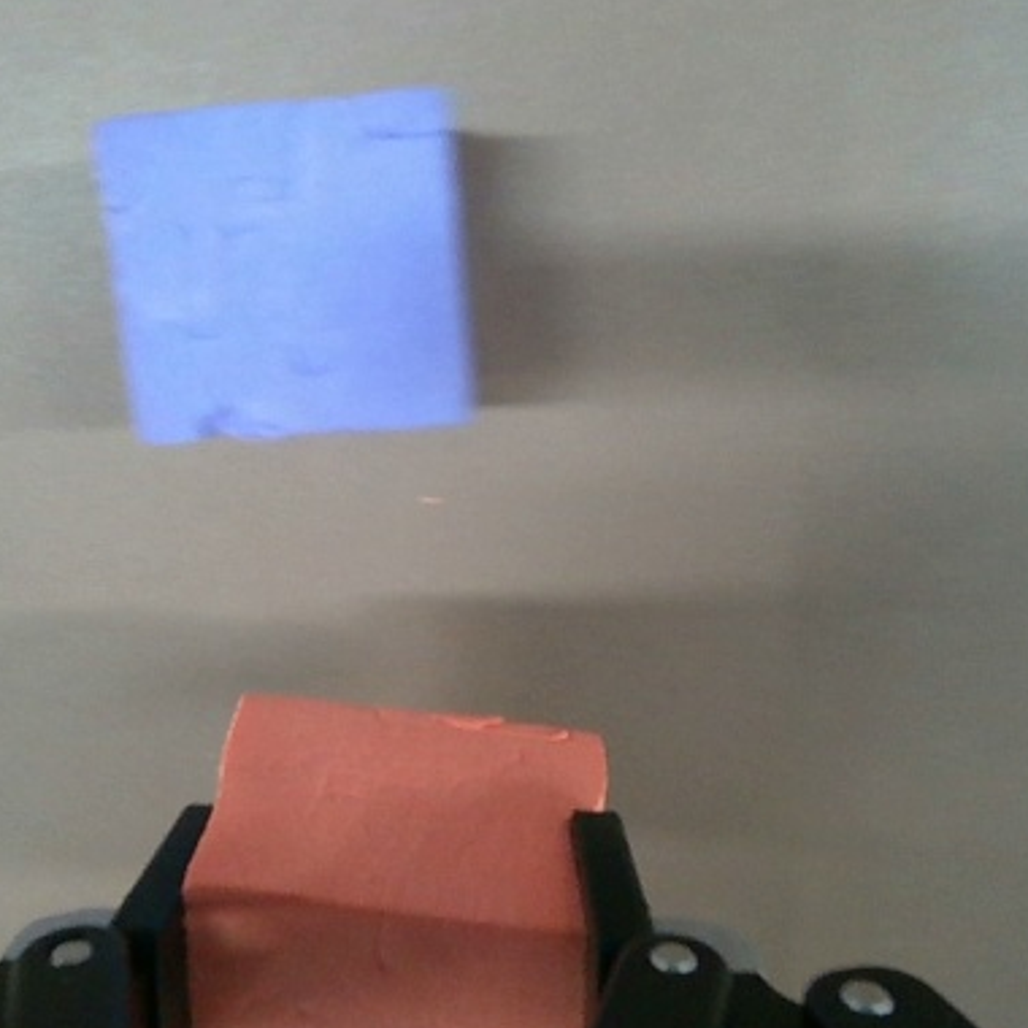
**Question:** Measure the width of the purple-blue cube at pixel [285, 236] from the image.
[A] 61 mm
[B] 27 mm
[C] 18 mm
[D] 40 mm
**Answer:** A

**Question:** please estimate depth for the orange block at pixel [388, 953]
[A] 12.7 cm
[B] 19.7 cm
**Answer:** A

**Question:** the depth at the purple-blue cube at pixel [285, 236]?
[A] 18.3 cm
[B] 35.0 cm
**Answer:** A

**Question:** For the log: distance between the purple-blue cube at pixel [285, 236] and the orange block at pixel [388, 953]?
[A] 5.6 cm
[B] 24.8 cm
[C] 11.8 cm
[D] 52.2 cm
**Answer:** C

